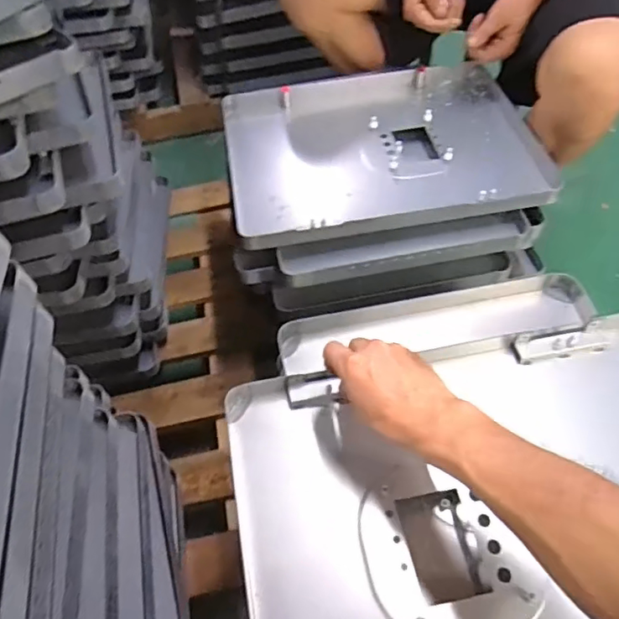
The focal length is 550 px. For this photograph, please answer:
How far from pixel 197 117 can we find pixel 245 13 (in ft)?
0.928

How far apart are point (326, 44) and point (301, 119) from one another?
0.151m

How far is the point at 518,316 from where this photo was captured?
66.3 centimetres

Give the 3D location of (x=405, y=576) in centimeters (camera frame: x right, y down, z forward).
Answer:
(7.8, 21.8, 44.9)

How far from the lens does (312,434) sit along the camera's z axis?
521 millimetres

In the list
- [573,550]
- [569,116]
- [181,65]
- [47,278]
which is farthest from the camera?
[181,65]

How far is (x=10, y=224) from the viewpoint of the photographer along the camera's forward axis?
2.051 ft

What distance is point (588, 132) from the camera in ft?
2.612

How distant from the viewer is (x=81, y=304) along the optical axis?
802mm

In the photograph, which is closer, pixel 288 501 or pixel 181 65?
pixel 288 501

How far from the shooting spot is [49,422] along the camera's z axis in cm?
50.0

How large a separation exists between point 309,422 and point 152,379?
507mm

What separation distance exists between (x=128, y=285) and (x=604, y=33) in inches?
29.98

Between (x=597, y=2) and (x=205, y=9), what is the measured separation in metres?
1.028

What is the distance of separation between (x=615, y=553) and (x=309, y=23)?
90.2 centimetres

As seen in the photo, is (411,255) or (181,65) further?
(181,65)

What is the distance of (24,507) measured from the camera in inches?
15.77

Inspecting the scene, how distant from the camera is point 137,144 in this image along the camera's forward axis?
1.005 m

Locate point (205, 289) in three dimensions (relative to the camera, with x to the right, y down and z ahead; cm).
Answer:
(-20.0, -3.8, 106.2)

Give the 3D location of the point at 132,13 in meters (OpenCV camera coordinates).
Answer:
(-0.420, -0.705, 1.307)

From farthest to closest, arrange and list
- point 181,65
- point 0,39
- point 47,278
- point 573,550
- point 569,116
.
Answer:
point 181,65, point 569,116, point 47,278, point 0,39, point 573,550

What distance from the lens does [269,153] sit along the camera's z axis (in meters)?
0.870

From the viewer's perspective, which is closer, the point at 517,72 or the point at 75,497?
the point at 75,497
